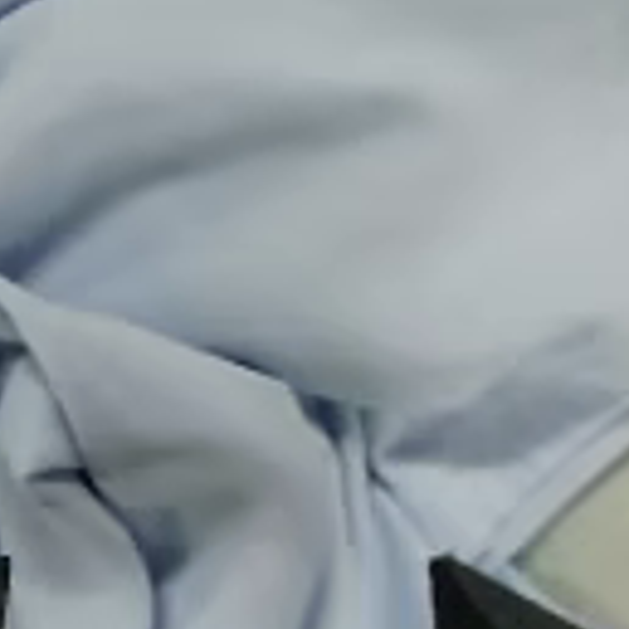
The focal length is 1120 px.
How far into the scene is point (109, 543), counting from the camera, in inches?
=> 9.5 in
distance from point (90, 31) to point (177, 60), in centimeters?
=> 2.1 cm
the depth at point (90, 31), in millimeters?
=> 242 mm
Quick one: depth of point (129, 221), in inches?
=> 9.6 in
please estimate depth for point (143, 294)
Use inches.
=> 9.5 in
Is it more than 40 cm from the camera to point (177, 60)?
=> no
